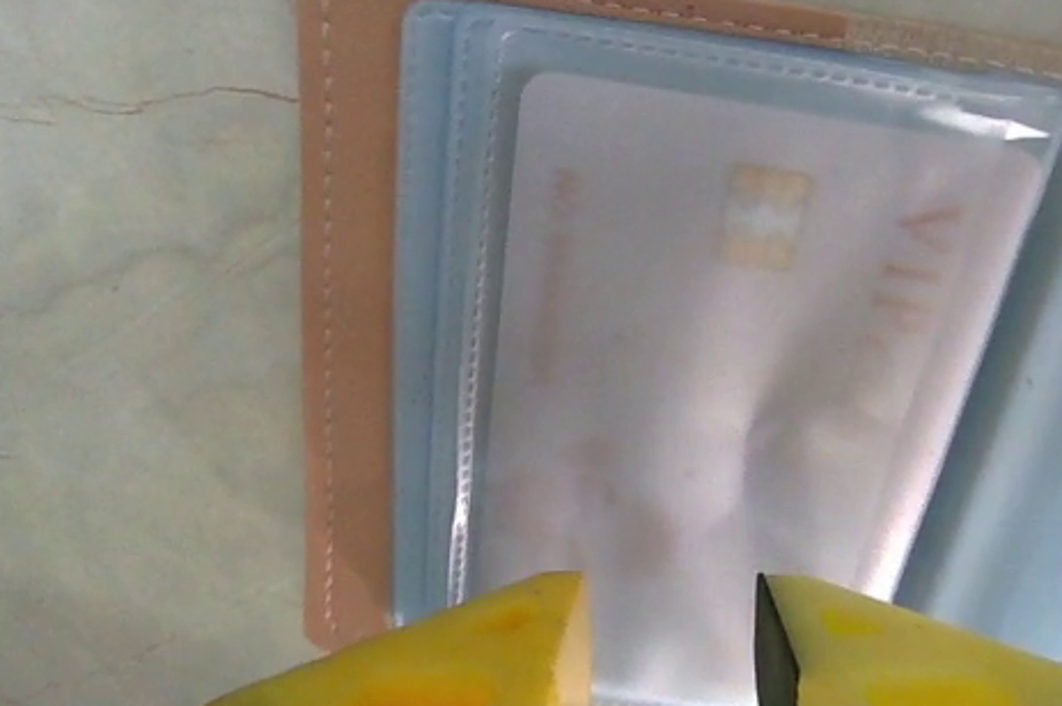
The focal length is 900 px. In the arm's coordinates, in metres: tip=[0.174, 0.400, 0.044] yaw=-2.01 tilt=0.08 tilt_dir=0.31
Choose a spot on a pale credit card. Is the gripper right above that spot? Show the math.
Pale credit card: at (739, 349)
Going straight down, the gripper lands at: (685, 438)
Error right in the picture ≈ 0.007 m
Error up in the picture ≈ 0.014 m
Picture right, in the arm's axes = (cos(yaw), sin(yaw)) = (cos(-2.01), sin(-2.01)) = (-0.425, -0.905)
Picture up, in the arm's axes = (-sin(yaw), cos(yaw)) = (0.905, -0.425)
Move = error right * picture right + error up * picture up = 0.007 * (-0.425, -0.905) + 0.014 * (0.905, -0.425) = (0.010, -0.012) m
Target = tip + move = (0.174, 0.400) + (0.010, -0.012) = (0.184, 0.388) m
Length of the move = sqrt(0.010^2 + (-0.012)^2) = 0.016 m
Lined up (within 0.02 m)? 0.016 < 0.02, so yes
